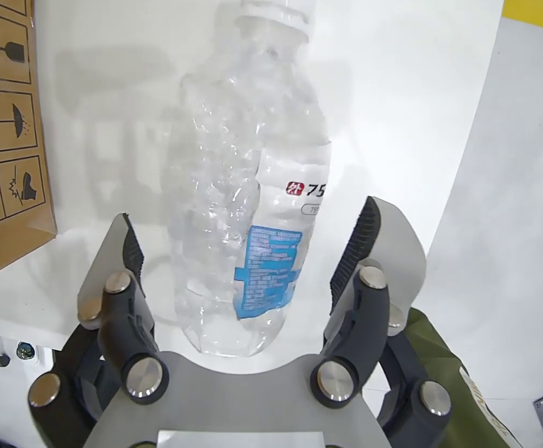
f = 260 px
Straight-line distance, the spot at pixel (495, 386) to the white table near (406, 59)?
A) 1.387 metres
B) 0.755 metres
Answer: A)
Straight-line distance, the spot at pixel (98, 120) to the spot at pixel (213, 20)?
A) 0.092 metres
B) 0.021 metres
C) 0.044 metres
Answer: A)
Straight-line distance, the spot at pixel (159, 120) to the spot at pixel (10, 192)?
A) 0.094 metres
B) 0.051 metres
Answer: A)
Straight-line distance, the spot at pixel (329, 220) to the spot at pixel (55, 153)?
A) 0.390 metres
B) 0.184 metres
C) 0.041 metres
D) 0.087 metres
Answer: B)
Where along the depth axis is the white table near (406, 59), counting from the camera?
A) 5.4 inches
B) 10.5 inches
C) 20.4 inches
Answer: A)
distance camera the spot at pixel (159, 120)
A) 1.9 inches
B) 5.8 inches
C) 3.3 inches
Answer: B)
